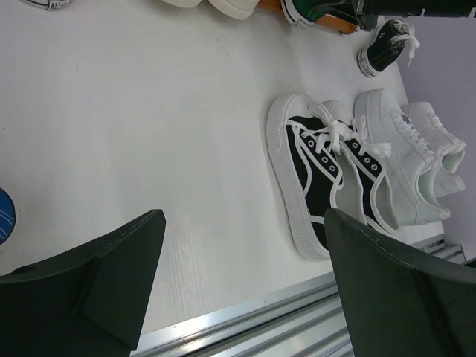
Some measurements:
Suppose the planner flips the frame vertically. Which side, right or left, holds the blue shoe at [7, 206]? left
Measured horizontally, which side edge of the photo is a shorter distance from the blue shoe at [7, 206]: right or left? left
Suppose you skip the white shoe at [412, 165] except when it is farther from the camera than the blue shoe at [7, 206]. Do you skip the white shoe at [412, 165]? no
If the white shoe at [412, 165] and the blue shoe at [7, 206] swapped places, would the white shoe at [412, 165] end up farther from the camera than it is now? no
